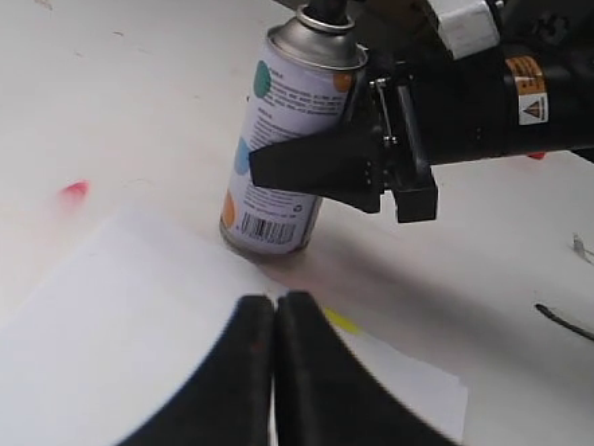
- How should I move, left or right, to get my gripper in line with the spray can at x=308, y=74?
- Right.
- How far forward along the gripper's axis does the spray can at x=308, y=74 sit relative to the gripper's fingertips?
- 22.7cm.
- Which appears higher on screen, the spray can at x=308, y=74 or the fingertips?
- The spray can at x=308, y=74.
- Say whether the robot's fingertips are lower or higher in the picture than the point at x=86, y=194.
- Lower.
